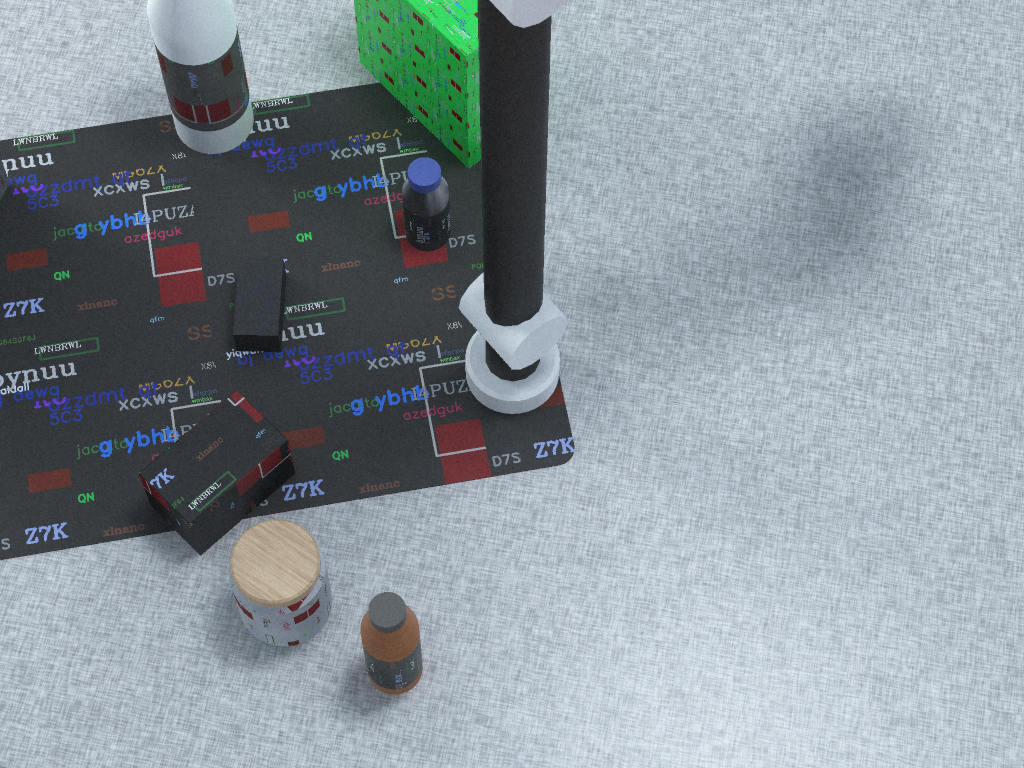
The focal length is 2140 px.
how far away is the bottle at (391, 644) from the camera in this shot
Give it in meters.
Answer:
Somewhere near 1.72 metres.
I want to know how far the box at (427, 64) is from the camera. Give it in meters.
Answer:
Depth: 1.96 metres.
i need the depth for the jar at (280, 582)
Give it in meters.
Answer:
1.75 metres, roughly.
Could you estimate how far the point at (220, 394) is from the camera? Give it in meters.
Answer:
Maybe 1.94 metres.
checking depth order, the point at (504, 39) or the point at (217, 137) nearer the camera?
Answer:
Looks like the point at (504, 39).
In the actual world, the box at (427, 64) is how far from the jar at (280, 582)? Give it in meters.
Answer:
That's roughly 0.51 metres.
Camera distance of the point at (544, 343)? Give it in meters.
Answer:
1.85 metres, roughly.
